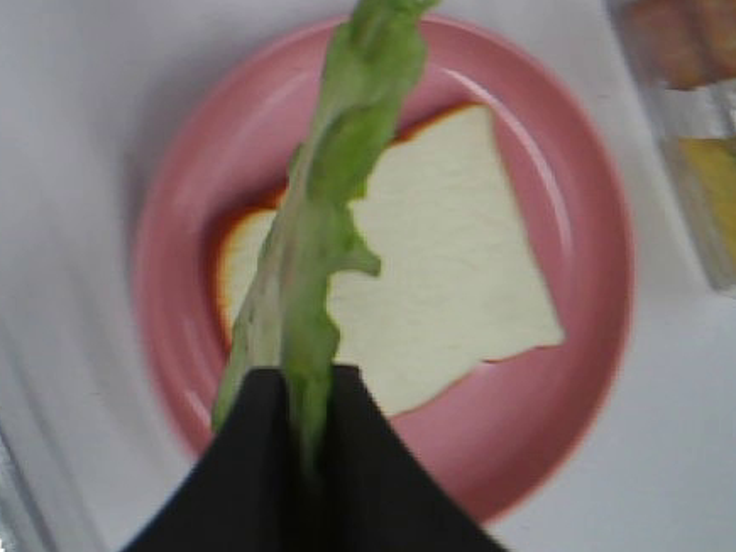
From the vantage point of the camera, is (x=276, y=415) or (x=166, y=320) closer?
(x=276, y=415)

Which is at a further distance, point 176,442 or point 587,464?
point 587,464

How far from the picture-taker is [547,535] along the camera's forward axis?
0.390 metres

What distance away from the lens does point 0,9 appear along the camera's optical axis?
0.974ft

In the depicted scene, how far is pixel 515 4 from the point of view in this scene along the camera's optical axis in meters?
0.375

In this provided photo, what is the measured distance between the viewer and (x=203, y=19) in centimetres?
32.4

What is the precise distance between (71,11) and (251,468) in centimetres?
26.8

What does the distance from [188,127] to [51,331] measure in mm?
92

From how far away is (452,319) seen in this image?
1.112ft

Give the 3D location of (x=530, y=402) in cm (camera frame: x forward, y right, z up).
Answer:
(36.9, 6.8, -5.3)

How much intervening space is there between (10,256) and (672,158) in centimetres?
29.5

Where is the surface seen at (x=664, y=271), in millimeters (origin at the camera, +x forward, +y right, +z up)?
(409, 138, 3)

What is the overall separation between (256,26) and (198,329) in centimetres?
12.5

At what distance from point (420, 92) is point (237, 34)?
0.080m

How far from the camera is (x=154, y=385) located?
29.8 centimetres

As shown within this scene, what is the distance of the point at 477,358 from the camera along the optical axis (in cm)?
34.4

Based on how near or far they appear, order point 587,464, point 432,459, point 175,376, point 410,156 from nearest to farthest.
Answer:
point 175,376 < point 410,156 < point 432,459 < point 587,464

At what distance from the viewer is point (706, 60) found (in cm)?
35.4

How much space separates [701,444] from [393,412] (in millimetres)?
172

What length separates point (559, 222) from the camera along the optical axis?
1.222 feet

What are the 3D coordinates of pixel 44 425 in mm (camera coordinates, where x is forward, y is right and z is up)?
(308, -120, -56)

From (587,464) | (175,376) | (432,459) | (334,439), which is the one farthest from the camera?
(587,464)

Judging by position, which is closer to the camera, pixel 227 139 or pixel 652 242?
pixel 227 139
